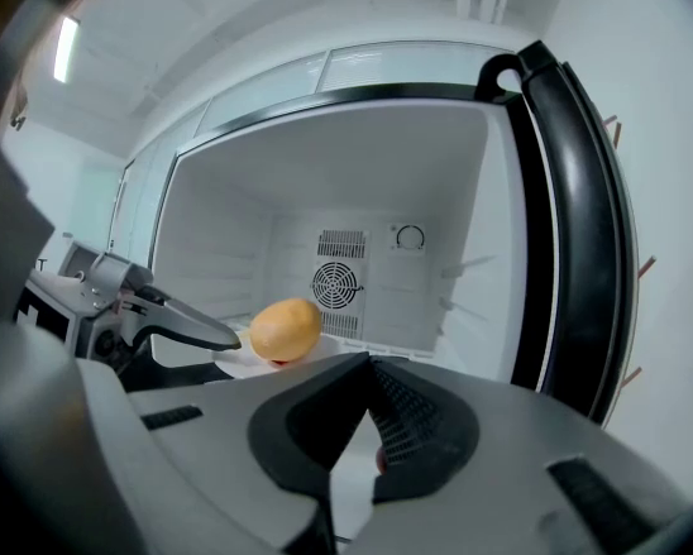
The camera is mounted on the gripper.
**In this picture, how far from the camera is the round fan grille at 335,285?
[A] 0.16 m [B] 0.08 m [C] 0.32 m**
C

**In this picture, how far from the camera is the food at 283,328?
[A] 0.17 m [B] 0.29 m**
A

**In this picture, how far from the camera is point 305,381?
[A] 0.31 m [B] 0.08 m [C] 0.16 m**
B

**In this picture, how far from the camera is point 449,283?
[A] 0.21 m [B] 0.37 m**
A

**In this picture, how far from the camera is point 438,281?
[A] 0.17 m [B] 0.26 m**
B

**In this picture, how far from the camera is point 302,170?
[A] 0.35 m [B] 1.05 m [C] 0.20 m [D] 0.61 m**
C

